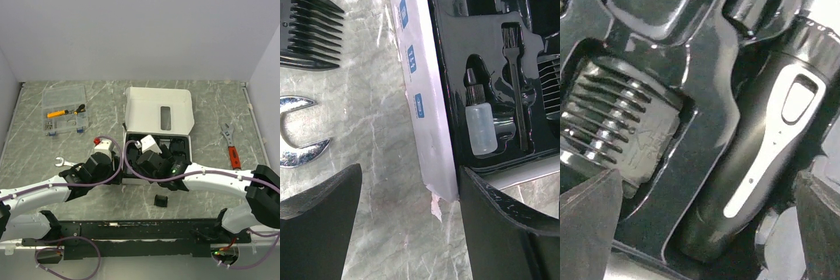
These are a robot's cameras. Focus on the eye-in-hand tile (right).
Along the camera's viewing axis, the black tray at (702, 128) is 6.5 in out.
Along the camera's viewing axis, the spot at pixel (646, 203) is 6.5 in out.
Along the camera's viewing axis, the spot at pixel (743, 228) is 7.2 in out.
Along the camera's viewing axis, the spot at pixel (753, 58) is 7.0 in out.
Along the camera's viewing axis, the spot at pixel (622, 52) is 6.0 in out.
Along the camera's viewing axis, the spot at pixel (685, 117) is 6.5 in out.
